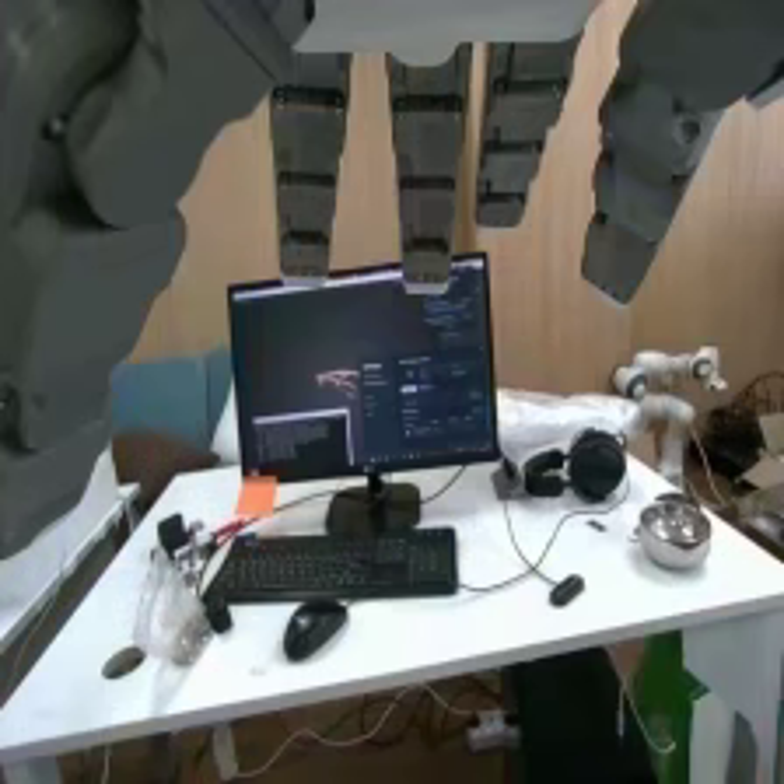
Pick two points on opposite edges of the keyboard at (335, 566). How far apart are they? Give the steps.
Physical size: about 44.3 cm
Endpoints: (213, 575), (458, 558)
Size in the image = sqrt((458 - 213)^2 + (575 - 558)^2) = 246 px
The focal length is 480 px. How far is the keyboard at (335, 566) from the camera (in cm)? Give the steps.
Depth = focal length * physical size / size in the image = 480 * 44.3 / 246 = 86.4 cm
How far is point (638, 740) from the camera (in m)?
0.852
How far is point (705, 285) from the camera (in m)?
2.851
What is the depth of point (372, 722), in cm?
154.0
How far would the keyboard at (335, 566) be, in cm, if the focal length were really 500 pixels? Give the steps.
Depth = focal length * physical size / size in the image = 500 * 44.3 / 246 = 90.0 cm
